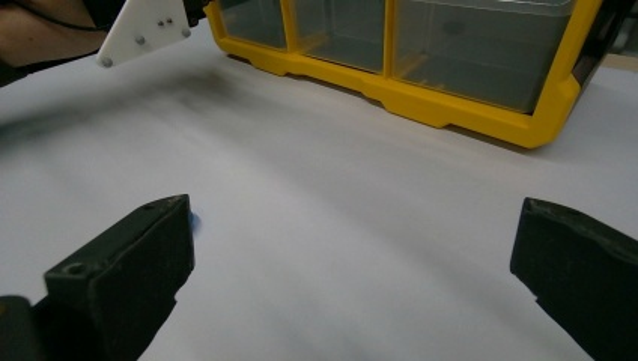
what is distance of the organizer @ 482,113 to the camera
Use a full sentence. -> The organizer @ 482,113 appears at a camera distance of 23.5 centimetres.
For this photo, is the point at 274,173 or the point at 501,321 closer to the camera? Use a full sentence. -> Looking at the point at 274,173 and the point at 501,321, the camera sits closer to the point at 501,321.
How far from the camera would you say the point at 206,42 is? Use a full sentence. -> In camera coordinates, the point at 206,42 has a depth of 48.5 centimetres.
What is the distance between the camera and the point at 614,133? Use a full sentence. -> The estimated depth of the point at 614,133 from the camera is 23.7 centimetres.
